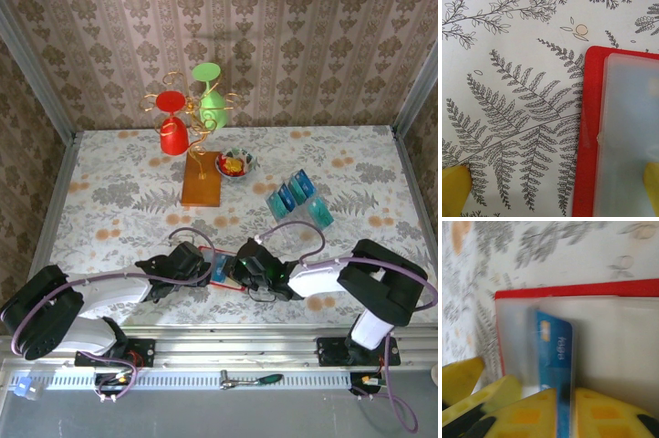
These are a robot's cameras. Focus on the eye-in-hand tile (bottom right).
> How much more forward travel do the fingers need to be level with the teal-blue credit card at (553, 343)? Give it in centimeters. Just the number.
1.8
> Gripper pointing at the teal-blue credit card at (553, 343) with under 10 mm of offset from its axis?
no
